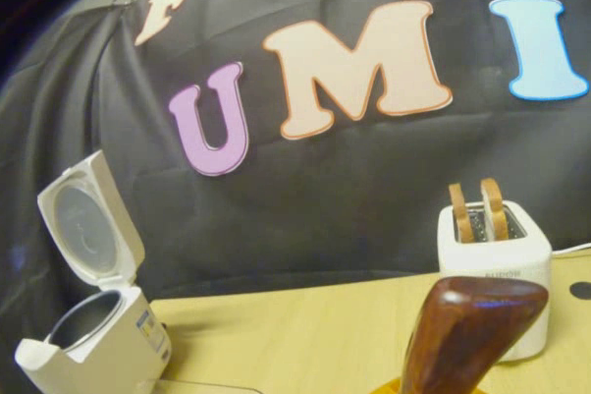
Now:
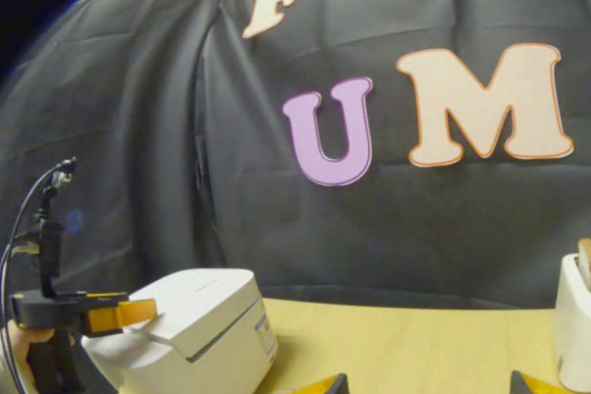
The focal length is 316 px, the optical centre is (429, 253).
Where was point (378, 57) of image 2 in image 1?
[249, 40]
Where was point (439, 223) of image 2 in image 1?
[321, 196]
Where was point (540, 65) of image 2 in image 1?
[410, 20]
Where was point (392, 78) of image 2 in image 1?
[261, 57]
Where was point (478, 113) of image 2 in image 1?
[346, 76]
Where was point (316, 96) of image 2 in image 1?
[196, 89]
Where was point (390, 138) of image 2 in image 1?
[264, 116]
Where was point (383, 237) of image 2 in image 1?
[271, 219]
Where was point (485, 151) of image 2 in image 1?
[357, 113]
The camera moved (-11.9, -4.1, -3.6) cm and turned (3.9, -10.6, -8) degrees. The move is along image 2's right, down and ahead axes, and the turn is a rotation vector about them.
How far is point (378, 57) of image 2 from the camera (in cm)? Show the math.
In image 1: (249, 40)
Lens distortion: too large to triangulate
Depth ≈ 62.8 cm
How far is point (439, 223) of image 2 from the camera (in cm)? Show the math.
In image 1: (321, 196)
Lens distortion: too large to triangulate
Depth ≈ 75.9 cm
